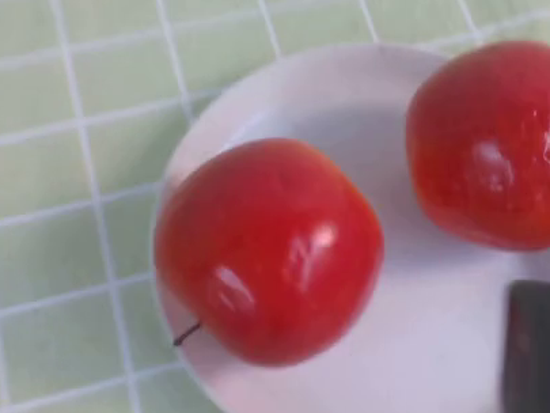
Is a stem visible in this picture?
Yes, a short dark one.
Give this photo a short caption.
Two shiny red fruits sit on a white plate over a green checked surface.
Can you measure the spot at pixel (272,193) to the white plate at (418,371)? No need to be exact. Spell it out.
One hundred six millimetres
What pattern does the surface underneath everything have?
It has a grid of white lines on a pale green background.
Find the distance between the spot at pixel (135,147) and the camera. No need to be exact. Spell it out.
Three hundred seventy-six millimetres
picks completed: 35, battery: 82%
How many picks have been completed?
35 picks
